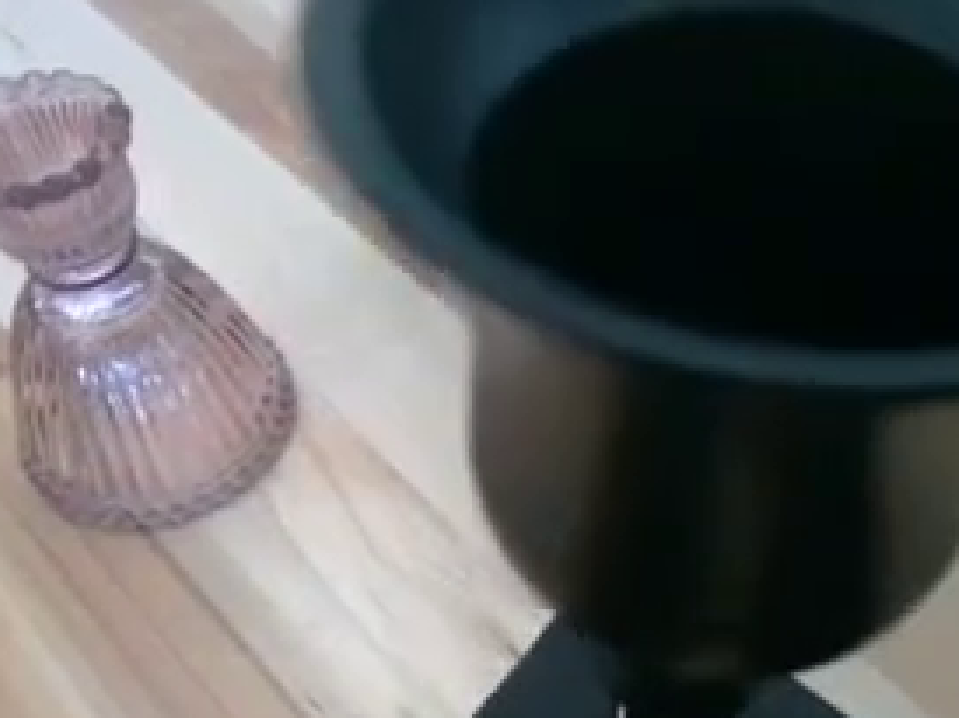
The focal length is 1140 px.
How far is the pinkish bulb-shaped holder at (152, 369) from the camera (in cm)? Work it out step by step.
True size ≈ 10.2 cm
Opposite edges: (48, 73), (188, 521)
Size in pixels = √((188 - 48)² + (521 - 73)²) = 469 px
Depth = focal length · true size / size in pixels = 1140 · 10.2 / 469 = 24.8 cm
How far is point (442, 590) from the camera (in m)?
0.258
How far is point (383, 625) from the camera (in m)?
0.254
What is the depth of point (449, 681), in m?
0.245
